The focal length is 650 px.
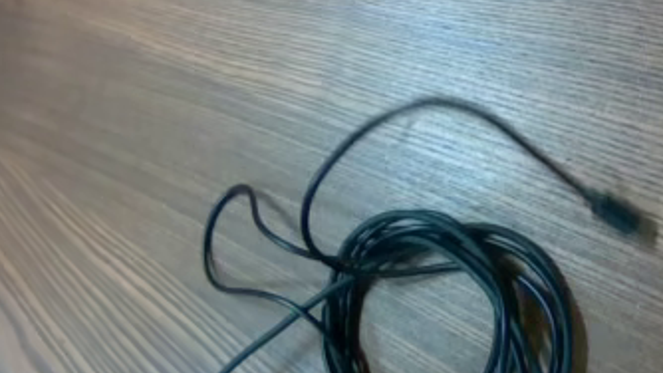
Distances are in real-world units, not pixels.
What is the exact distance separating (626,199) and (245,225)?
0.204 m

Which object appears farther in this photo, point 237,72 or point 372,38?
point 237,72

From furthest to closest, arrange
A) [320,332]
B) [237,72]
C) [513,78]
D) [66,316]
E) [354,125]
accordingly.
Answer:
[66,316], [237,72], [354,125], [320,332], [513,78]

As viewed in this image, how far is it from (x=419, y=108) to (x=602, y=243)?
0.350 ft

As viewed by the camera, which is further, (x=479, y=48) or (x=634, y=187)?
(x=479, y=48)

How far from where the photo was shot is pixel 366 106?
1.055ft

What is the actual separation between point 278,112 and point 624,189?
0.633ft

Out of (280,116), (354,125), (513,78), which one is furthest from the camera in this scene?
(280,116)

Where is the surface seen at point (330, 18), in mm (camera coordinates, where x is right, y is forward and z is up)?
(1, 349, 88)

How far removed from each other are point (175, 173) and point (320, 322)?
159mm

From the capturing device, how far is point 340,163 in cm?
32.5

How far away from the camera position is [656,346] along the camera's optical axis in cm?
21.3

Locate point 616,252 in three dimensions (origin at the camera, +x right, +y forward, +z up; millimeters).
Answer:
(105, 229, -24)

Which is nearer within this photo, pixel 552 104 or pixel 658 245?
pixel 658 245

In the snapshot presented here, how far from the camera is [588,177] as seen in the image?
24.1 cm

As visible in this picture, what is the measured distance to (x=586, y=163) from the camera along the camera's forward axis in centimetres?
24.3

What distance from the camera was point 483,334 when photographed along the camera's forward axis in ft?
0.841

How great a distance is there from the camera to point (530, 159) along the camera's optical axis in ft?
0.848

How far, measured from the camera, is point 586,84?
0.820 ft

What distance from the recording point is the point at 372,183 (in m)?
0.309

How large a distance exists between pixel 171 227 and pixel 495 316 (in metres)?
0.228

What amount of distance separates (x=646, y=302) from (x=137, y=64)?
36.8cm

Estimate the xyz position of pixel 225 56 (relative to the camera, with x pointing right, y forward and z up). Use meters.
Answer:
(-0.063, 0.402, 0.078)
